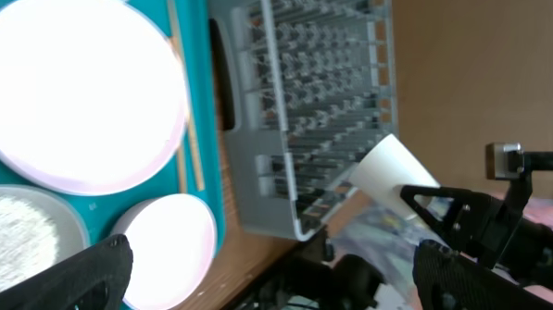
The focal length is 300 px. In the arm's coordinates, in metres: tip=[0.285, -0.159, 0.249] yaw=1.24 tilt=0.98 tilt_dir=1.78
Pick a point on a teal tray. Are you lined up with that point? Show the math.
Teal tray: pixel (101, 209)
Spot straight below the gripper: (40, 180)
Offset right in the image ≈ 0.055 m
Offset up in the image ≈ -0.036 m
Image right, in the arm's axes = (cos(yaw), sin(yaw)) = (cos(1.24), sin(1.24)) = (0.325, 0.946)
Image up, in the arm's axes = (-sin(yaw), cos(yaw)) = (-0.946, 0.325)
Move = offset right × image right + offset up × image up = 0.055 × (0.325, 0.946) + (-0.036) × (-0.946, 0.325) = (0.052, 0.040) m
New position = tip + move = (0.285, -0.159) + (0.052, 0.040) = (0.337, -0.119) m
Distance to move = √(0.052² + 0.040²) = 0.066 m
Lined up (within 0.02 m)? 0.066 ≥ 0.02, so no
